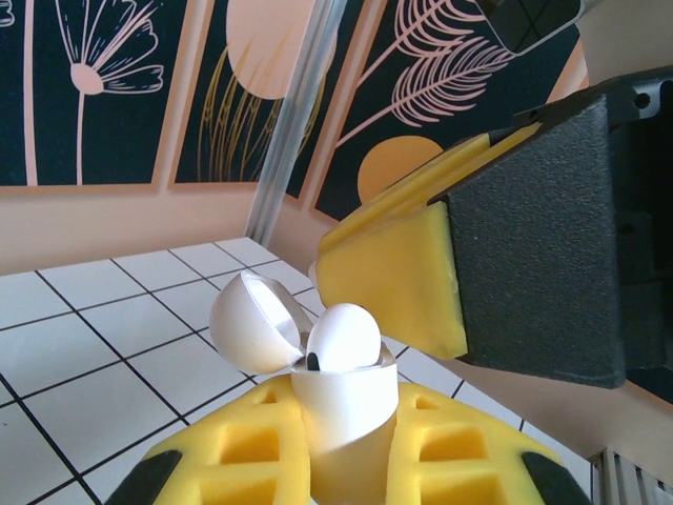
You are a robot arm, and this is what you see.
- How far into the scene is the spot at pixel 521,40, counting from the camera?
- 132 mm
- Could you estimate how far the charging case @ 342,416 is from the camera?
- 72 mm
- Distance of the charging case @ 342,416 relative to the spot at pixel 521,40?
- 128 mm
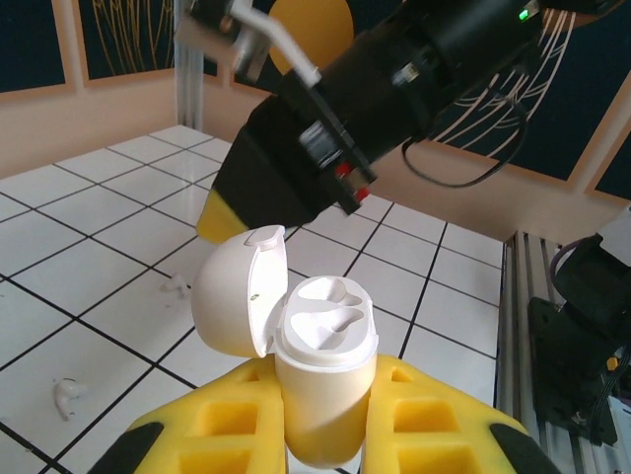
- How far into the scene is the white charging case @ 323,336, counting from the camera?
- 82 mm
- Could you estimate how far the spot at pixel 313,227 is from the camera?
- 598 mm
- Distance of the spot at pixel 313,227 relative to the white charging case @ 323,336?
- 518 mm
